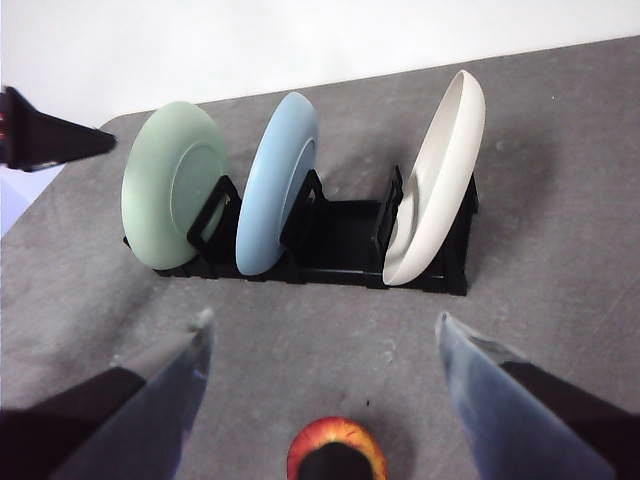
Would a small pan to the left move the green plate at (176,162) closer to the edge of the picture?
no
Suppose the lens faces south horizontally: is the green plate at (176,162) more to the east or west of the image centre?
east
